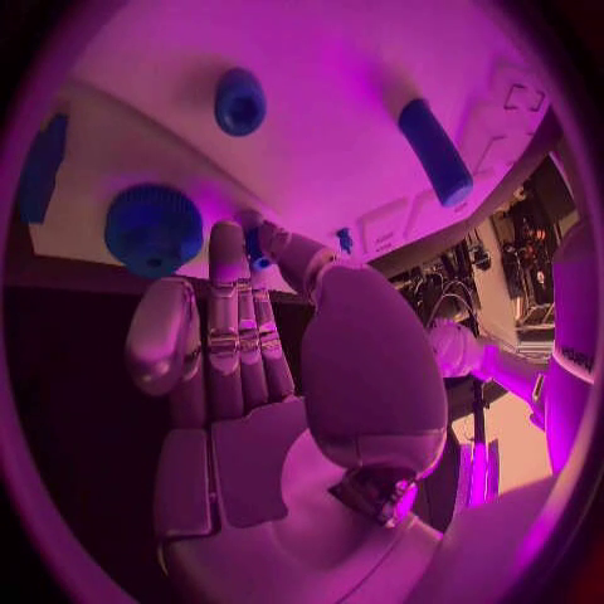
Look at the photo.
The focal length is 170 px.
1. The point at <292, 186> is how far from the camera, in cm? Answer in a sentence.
The depth of the point at <292, 186> is 9.4 centimeters.
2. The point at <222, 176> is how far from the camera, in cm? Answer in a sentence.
The depth of the point at <222, 176> is 7.1 centimeters.
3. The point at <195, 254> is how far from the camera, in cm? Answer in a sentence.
The depth of the point at <195, 254> is 9.6 centimeters.
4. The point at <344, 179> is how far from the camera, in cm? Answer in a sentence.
The depth of the point at <344, 179> is 9.6 centimeters.
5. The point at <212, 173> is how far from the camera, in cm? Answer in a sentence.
The depth of the point at <212, 173> is 6.7 centimeters.
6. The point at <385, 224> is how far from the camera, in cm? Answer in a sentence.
The depth of the point at <385, 224> is 15.8 centimeters.
